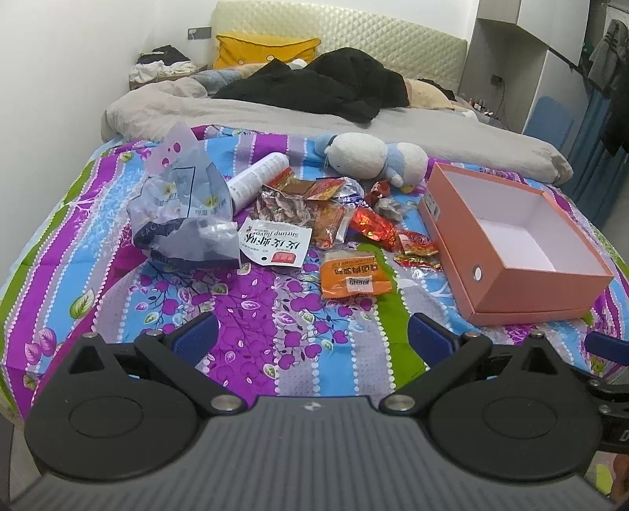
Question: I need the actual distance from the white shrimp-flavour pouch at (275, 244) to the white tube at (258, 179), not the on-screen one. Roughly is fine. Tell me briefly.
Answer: It comes to 6 inches.

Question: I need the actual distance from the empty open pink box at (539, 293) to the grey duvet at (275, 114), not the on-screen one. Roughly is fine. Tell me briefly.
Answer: It comes to 31 inches.

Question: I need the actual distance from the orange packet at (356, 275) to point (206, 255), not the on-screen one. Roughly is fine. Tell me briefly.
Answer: It comes to 8 inches.

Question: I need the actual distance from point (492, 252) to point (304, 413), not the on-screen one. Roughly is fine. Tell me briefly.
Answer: It comes to 15 inches.

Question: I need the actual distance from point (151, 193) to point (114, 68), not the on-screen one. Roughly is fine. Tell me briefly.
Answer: It comes to 55 inches.

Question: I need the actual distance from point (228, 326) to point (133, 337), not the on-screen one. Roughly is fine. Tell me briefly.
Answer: It comes to 5 inches.

